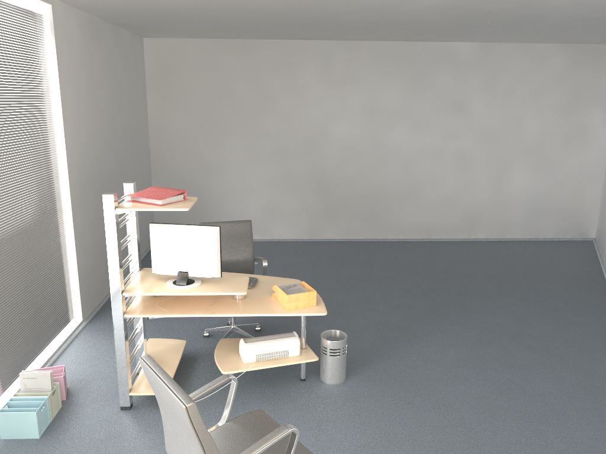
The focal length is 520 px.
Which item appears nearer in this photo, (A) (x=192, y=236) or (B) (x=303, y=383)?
(A) (x=192, y=236)

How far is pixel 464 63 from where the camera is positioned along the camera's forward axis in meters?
7.71

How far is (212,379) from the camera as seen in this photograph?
13.7 feet

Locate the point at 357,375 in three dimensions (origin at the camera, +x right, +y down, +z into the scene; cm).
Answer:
(44, 120, 424)

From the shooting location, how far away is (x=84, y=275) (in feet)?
17.0

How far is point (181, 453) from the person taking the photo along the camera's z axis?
2344 mm

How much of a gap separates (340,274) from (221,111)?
9.98 ft

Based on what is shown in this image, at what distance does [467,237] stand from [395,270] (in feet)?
6.89

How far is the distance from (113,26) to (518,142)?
19.4ft

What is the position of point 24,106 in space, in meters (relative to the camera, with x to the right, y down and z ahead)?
(-2.18, -0.95, 4.11)

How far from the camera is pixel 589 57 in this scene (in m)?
7.77

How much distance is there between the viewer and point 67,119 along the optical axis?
4.77m

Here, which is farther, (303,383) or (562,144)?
(562,144)

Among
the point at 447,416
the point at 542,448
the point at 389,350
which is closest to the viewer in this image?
the point at 542,448

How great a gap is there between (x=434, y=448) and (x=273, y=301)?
1450 mm

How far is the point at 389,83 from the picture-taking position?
7.73 metres

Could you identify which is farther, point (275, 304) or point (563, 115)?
point (563, 115)

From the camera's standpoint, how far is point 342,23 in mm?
5872

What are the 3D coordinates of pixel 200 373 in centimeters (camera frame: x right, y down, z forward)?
(-83, 119, 425)

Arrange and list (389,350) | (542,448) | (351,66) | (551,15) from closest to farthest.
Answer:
(542,448) → (389,350) → (551,15) → (351,66)

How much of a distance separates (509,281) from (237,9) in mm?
4447

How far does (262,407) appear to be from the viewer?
12.5 ft

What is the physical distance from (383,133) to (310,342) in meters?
4.11
